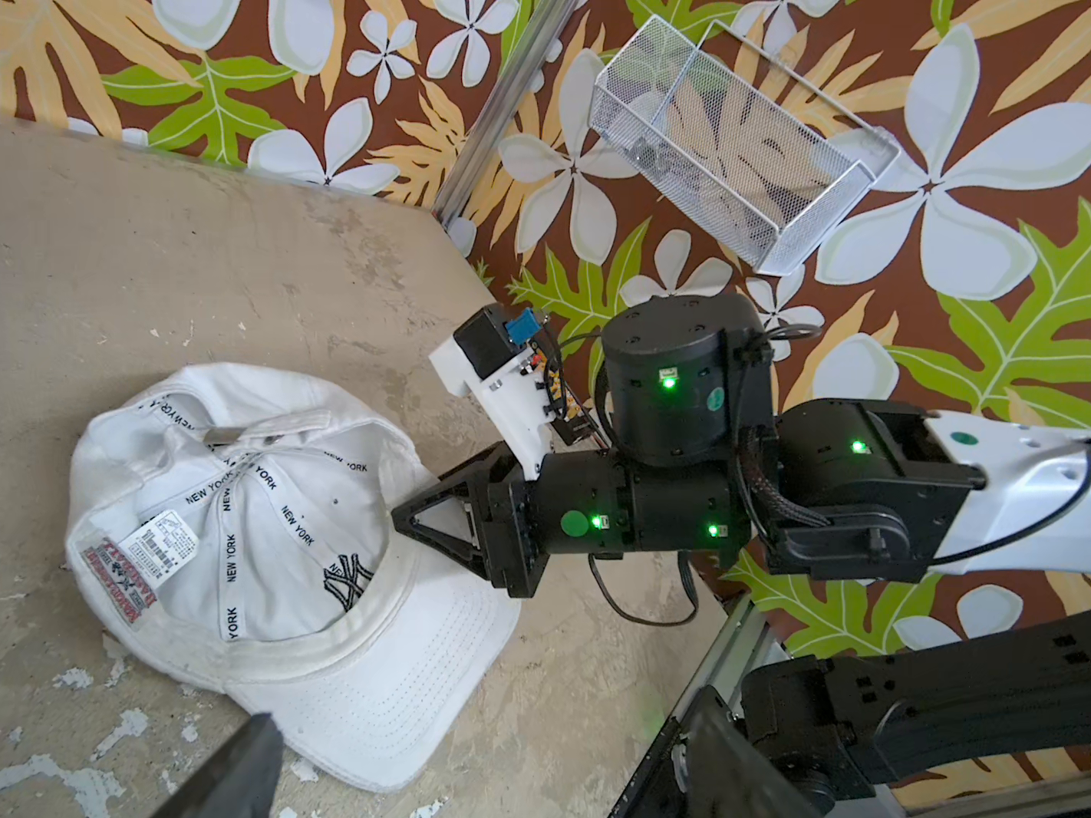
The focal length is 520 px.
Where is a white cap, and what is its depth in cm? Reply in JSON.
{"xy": [309, 615], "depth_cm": 33.5}
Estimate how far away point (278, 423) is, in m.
0.351
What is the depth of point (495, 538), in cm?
28.4
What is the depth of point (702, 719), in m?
0.093
